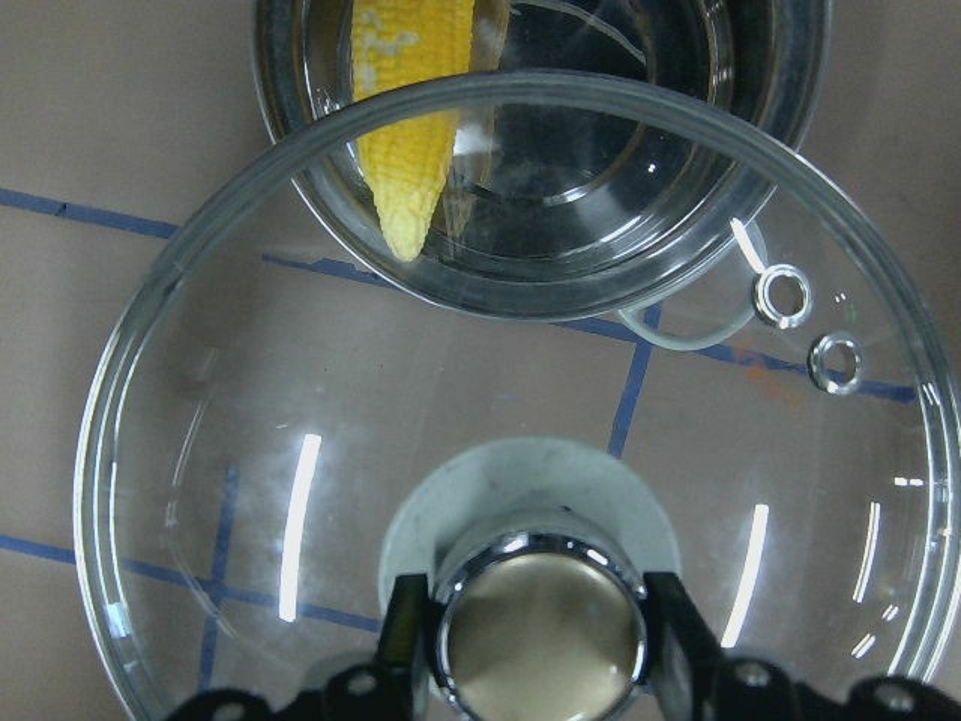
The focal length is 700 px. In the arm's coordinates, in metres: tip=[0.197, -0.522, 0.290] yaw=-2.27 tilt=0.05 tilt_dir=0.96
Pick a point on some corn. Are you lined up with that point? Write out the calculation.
Corn: pixel (406, 41)
Going straight down, the gripper lands at: (534, 611)
Gap right in the picture: about -0.054 m
Gap up in the picture: about 0.188 m
Picture right, in the arm's axes = (cos(yaw), sin(yaw)) = (cos(-2.27), sin(-2.27)) = (-0.644, -0.765)
Picture up, in the arm's axes = (-sin(yaw), cos(yaw)) = (0.765, -0.644)
Move = gap right * picture right + gap up * picture up = -0.054 * (-0.644, -0.765) + 0.188 * (0.765, -0.644) = (0.179, -0.080) m
New position = tip + move = (0.197, -0.522) + (0.179, -0.080) = (0.376, -0.602) m
Distance to move = sqrt(0.179^2 + (-0.080)^2) = 0.196 m
Lined up (within 0.02 m)? 0.196 >= 0.02, so no
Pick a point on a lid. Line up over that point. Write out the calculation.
Lid: pixel (281, 397)
Going straight down, the gripper lands at: (534, 611)
Gap right in the picture: about -0.160 m
Gap up in the picture: about 0.002 m
Picture right, in the arm's axes = (cos(yaw), sin(yaw)) = (cos(-2.27), sin(-2.27)) = (-0.644, -0.765)
Picture up, in the arm's axes = (-sin(yaw), cos(yaw)) = (0.765, -0.644)
Move = gap right * picture right + gap up * picture up = -0.160 * (-0.644, -0.765) + 0.002 * (0.765, -0.644) = (0.105, 0.121) m
New position = tip + move = (0.197, -0.522) + (0.105, 0.121) = (0.302, -0.401) m
Distance to move = sqrt(0.105^2 + 0.121^2) = 0.160 m
Lined up to begin with (within 0.02 m)? 0.160 >= 0.02, so no
